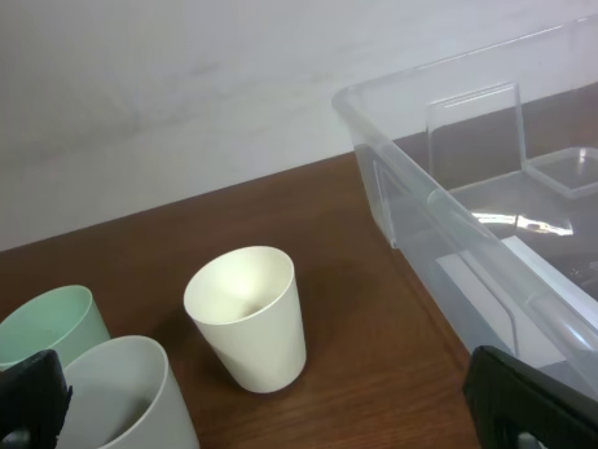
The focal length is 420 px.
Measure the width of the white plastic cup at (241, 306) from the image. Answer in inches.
2.5 in

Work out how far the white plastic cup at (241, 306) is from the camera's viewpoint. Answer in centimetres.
32.9 cm

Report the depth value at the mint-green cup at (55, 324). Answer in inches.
13.3 in

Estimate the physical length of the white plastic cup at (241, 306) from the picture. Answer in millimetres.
100 mm

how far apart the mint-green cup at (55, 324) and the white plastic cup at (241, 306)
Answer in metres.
0.153 m

